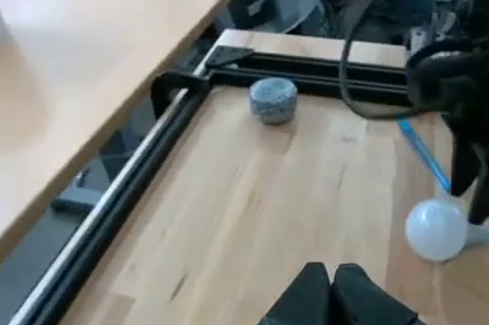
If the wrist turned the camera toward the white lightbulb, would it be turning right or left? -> Right.
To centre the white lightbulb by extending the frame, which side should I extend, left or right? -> Right.
